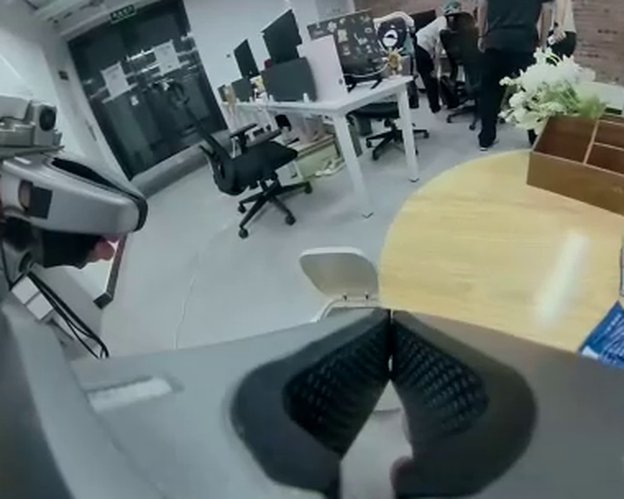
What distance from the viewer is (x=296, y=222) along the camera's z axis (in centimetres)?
182.1

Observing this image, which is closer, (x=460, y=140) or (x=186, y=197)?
(x=460, y=140)

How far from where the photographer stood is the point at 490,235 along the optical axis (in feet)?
1.01

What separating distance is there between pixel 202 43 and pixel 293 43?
3232mm

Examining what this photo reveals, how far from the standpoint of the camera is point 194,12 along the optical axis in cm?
277.8

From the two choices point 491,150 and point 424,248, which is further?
point 491,150

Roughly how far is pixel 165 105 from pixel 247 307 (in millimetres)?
3776

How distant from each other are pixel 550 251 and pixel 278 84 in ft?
5.74

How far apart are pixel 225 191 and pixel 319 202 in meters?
0.68

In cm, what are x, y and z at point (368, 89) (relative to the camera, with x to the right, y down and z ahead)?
(27.5, -88.3, 116.4)

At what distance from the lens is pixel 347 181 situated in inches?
78.67

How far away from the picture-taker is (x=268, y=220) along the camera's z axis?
1.98 metres

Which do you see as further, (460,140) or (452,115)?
(452,115)

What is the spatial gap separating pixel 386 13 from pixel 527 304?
496.0 cm

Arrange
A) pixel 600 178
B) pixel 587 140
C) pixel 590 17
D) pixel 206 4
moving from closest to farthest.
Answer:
pixel 600 178 → pixel 587 140 → pixel 590 17 → pixel 206 4

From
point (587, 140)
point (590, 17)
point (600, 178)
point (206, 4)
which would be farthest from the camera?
point (206, 4)

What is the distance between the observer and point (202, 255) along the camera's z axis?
1.96 metres

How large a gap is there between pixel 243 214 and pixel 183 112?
40.15 inches

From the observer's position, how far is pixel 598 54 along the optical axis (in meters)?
0.91

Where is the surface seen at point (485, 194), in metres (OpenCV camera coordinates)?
(0.309, -0.089, 0.365)

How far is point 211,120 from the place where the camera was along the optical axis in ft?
12.62

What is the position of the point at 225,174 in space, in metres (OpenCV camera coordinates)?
(-0.579, -0.462, 1.608)

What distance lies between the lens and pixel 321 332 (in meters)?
0.10
